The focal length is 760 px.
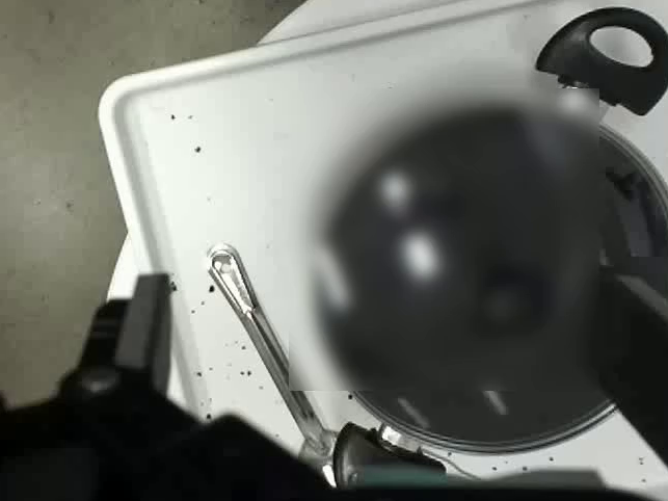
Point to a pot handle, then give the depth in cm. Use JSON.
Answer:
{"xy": [652, 75], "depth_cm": 51.9}

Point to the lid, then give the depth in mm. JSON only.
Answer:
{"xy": [482, 419], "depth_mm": 595}

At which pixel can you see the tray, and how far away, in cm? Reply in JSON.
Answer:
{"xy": [251, 164], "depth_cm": 63.6}

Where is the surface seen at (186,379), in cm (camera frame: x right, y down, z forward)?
(-13.2, 11.5, 67.3)

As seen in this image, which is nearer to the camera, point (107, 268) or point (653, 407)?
point (653, 407)

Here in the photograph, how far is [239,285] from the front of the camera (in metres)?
0.661

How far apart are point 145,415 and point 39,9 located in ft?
4.726

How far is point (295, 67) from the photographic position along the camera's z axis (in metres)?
0.616

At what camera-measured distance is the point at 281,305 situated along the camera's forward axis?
0.669 meters

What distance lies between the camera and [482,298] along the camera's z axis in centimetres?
52.1

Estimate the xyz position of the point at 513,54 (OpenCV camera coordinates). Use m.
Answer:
(0.140, -0.156, 0.622)

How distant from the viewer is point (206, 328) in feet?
2.200

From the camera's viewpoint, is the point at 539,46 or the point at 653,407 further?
the point at 539,46

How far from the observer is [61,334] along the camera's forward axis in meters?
1.534

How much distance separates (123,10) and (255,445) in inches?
55.58

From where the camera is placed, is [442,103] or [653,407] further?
[442,103]

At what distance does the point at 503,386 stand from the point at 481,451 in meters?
0.054

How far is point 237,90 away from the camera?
2.026ft

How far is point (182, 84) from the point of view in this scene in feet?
1.996

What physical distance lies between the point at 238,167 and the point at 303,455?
268mm
